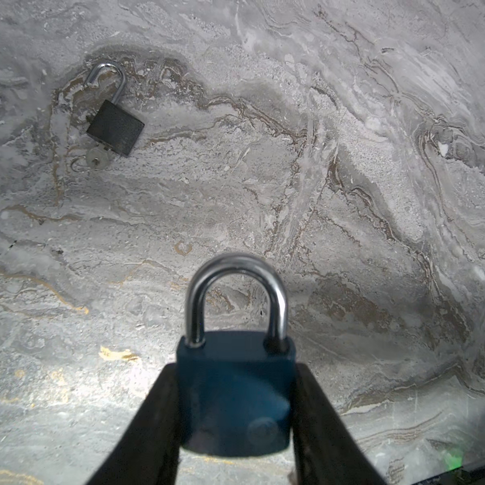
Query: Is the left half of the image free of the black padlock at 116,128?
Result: no
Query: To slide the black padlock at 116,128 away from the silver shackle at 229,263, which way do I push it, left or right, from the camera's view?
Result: left
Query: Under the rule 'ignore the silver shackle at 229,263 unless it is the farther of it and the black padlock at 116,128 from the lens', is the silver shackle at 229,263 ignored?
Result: yes
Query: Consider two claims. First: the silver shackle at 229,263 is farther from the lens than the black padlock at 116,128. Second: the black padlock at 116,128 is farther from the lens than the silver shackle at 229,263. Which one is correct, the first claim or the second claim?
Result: the second claim
